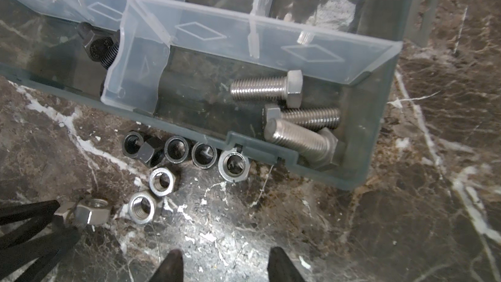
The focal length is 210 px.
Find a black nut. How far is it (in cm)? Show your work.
Location: (150, 152)
Opposite edges: (143, 163), (161, 140)
Apparent size = sqrt((161 - 143)^2 + (163 - 140)^2) = 29 px
Actual size: about 2.1 cm
Distance = focal length * actual size / apparent size = 210 * 2.1 / 29 = 15.2 cm
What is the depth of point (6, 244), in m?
0.151
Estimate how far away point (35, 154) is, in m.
0.197
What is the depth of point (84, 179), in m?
0.186
